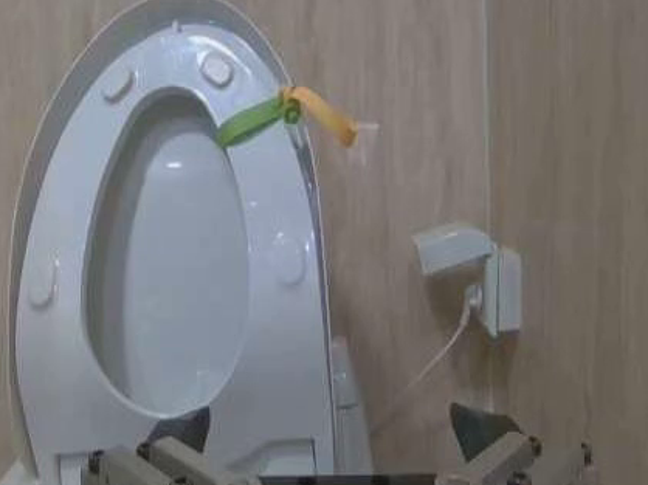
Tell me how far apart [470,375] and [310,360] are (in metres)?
0.473

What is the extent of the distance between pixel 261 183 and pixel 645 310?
16.19 inches

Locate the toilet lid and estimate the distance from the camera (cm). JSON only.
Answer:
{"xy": [177, 220], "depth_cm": 64.6}

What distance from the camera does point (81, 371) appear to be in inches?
22.46

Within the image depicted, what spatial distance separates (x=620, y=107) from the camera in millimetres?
511

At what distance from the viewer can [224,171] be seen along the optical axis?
646mm

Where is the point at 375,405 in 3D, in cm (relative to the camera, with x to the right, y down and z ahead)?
(9.5, 23.0, 93.7)

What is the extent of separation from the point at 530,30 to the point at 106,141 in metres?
0.590

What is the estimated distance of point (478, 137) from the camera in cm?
91.9

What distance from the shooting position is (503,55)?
834 mm

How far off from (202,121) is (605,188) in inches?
18.74

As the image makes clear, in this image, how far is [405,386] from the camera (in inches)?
36.76

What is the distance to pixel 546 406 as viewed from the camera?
71.0cm

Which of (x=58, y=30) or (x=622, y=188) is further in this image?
(x=58, y=30)

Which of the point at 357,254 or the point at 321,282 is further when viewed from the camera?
the point at 357,254

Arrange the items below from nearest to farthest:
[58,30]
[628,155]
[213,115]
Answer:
[628,155]
[213,115]
[58,30]

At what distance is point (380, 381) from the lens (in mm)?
936

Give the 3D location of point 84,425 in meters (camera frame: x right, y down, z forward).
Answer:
(-0.288, 0.164, 0.581)
